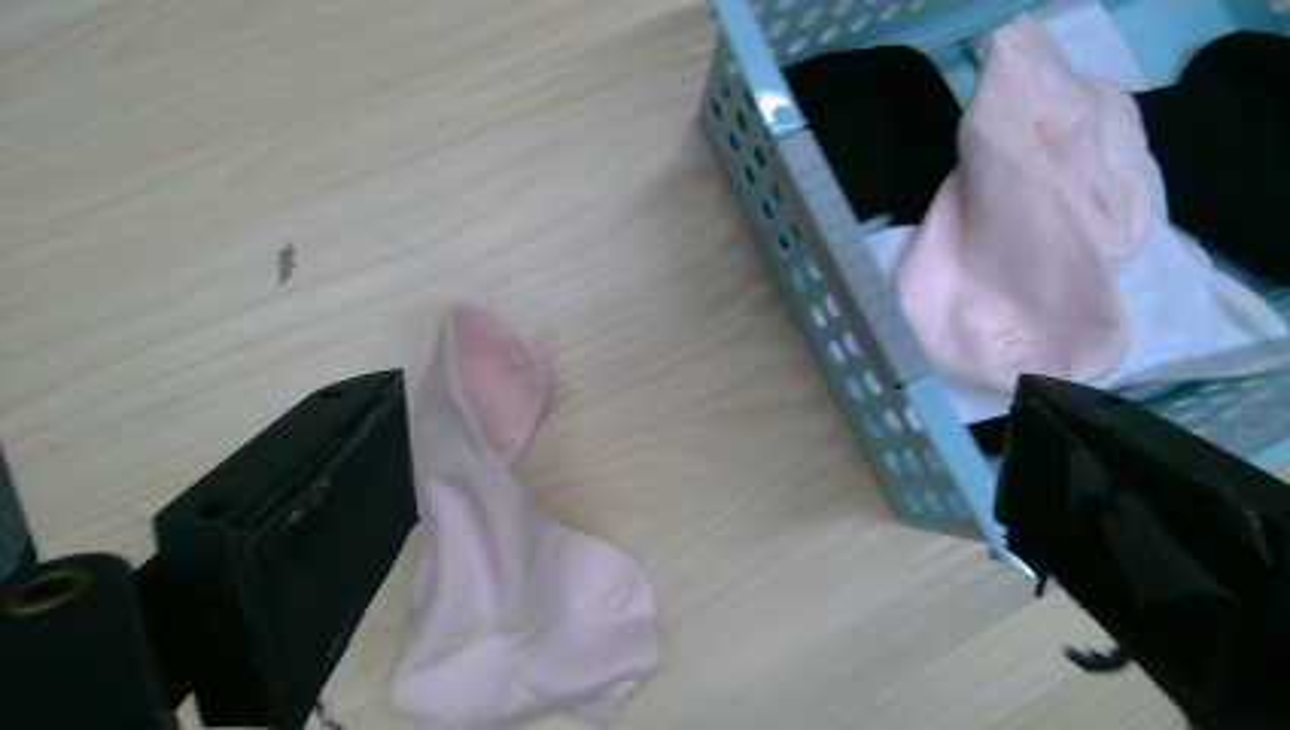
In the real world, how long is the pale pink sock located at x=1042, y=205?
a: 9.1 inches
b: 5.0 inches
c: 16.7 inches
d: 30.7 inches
b
